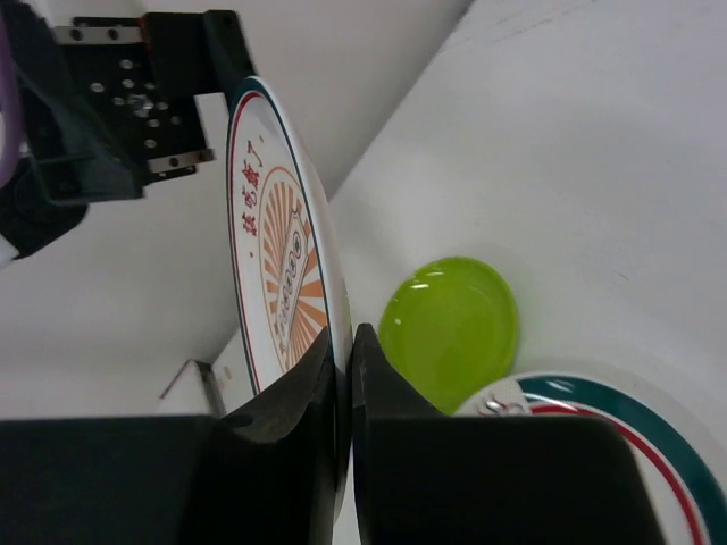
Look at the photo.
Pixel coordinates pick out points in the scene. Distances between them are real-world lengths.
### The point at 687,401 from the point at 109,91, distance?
roughly 40.4 centimeters

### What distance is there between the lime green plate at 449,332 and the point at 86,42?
roughly 34.2 centimeters

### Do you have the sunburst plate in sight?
yes

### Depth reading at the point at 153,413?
roughly 75.0 centimeters

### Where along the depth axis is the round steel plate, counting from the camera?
I can't see the round steel plate here.

